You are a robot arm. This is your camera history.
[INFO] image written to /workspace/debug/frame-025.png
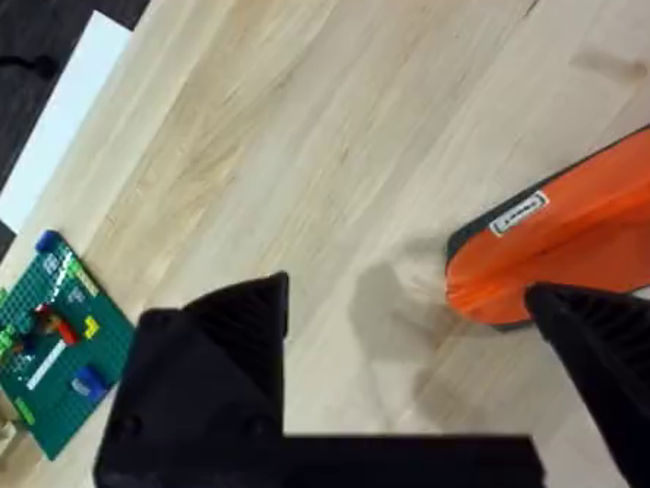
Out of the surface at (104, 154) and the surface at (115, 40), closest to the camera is the surface at (104, 154).
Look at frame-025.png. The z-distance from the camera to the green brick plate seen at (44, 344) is 52.0 centimeters.
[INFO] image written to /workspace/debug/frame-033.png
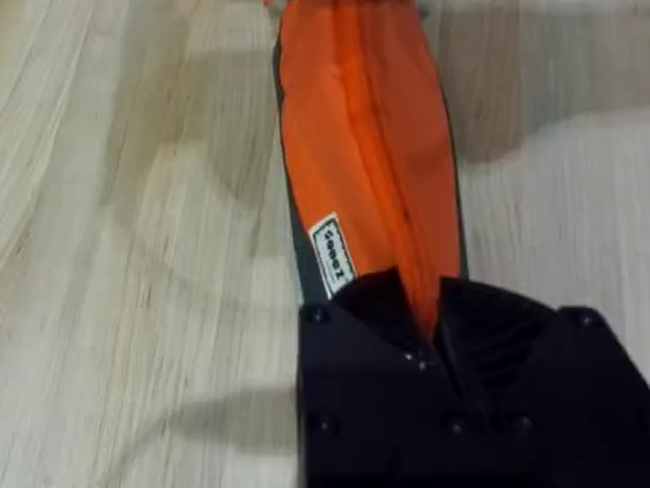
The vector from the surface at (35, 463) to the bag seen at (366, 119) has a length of 23.4 centimeters.
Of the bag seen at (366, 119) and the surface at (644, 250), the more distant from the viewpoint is the surface at (644, 250).
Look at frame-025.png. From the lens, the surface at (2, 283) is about 55.5 centimeters away.
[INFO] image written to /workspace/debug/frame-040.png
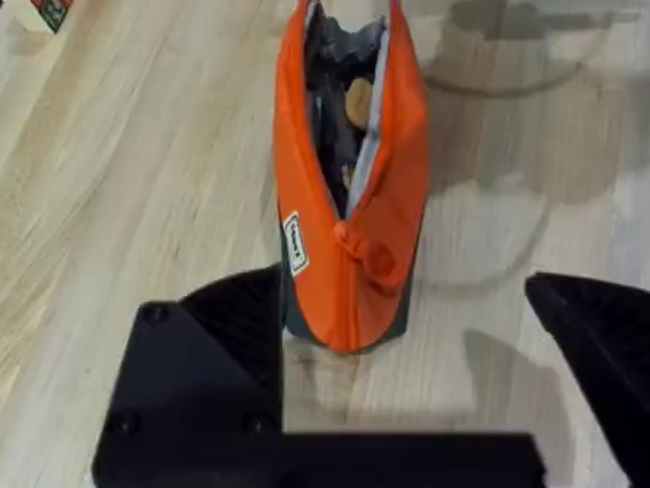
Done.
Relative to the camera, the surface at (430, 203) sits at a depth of 38.2 centimeters.
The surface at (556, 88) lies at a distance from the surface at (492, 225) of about 12.1 centimeters.
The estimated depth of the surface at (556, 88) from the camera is 40.6 centimeters.
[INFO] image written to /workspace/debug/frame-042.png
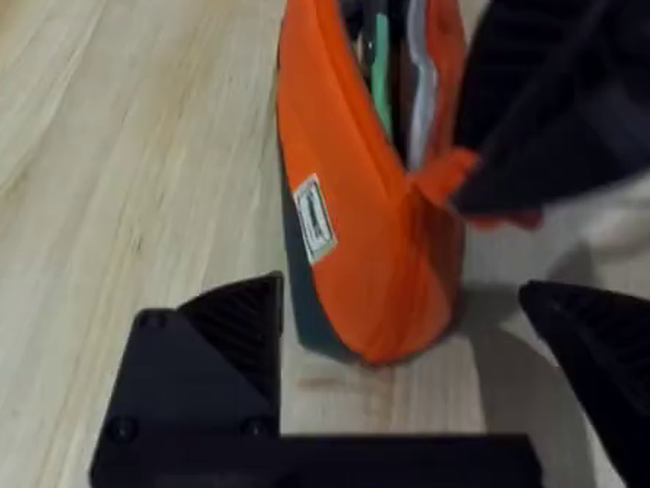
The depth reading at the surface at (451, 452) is 9.4 centimeters.
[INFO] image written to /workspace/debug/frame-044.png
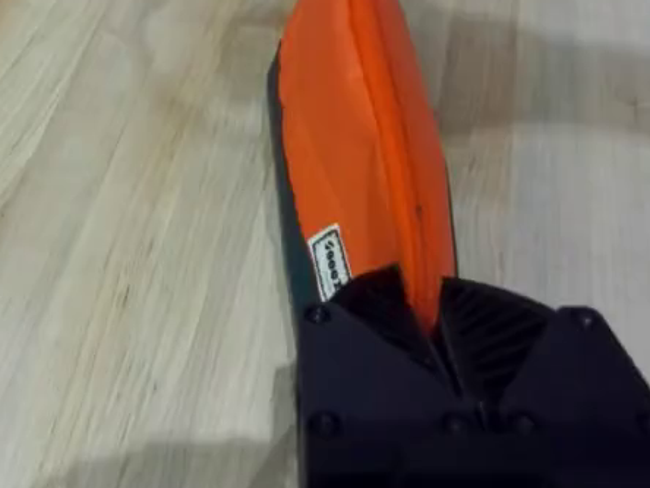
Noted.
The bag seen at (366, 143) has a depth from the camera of 20.1 centimeters.
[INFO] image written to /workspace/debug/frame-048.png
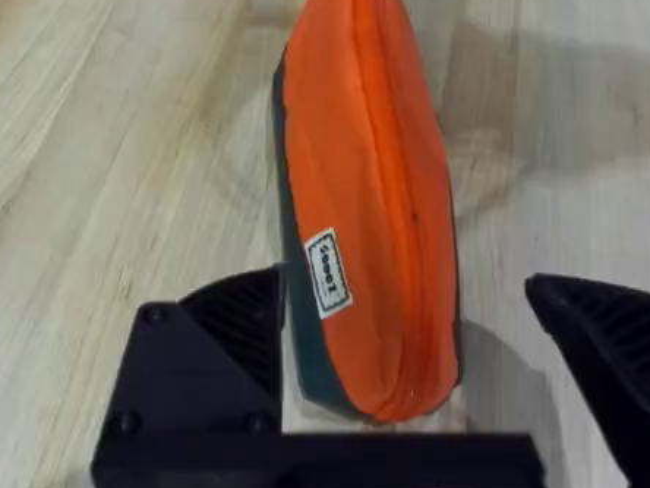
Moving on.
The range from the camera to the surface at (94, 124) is 32.0 centimeters.
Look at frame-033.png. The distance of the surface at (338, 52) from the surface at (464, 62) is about 13.1 centimeters.
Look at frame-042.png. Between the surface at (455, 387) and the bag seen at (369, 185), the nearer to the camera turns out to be the bag seen at (369, 185).
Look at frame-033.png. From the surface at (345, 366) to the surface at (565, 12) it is 29.5 centimeters.
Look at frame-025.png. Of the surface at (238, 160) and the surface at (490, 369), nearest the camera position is the surface at (490, 369).
